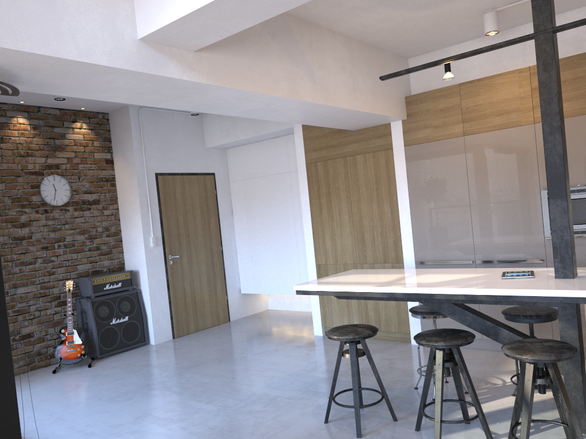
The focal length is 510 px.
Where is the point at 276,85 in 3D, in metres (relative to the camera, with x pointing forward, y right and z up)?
(3.48, -0.11, 0.97)

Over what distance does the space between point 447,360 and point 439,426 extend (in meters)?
0.37

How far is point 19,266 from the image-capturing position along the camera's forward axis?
553cm

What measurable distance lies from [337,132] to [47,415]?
3.82m

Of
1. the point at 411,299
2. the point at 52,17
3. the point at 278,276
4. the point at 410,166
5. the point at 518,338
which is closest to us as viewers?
the point at 52,17

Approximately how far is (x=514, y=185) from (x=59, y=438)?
413 centimetres

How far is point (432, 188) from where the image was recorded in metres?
4.87

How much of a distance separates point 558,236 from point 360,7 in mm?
2072

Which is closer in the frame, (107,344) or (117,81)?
(117,81)

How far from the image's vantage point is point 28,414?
165 inches

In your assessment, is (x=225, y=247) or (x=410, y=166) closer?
(x=410, y=166)

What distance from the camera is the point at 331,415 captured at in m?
3.57

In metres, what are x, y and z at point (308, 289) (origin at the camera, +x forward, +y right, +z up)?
(3.68, 0.11, -0.45)

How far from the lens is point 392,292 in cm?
324

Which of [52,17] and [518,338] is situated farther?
[518,338]

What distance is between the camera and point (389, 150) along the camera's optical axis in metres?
5.12

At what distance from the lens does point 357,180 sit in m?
5.39

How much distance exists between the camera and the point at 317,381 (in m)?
4.30

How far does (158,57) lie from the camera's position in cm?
273

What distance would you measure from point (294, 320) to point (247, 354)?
1545 mm

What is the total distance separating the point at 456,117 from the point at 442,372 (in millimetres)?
2614

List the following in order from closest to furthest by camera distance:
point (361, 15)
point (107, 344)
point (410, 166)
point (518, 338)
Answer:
point (518, 338)
point (361, 15)
point (410, 166)
point (107, 344)

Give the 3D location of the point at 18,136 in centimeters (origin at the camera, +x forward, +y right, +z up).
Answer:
(560, -303, 100)
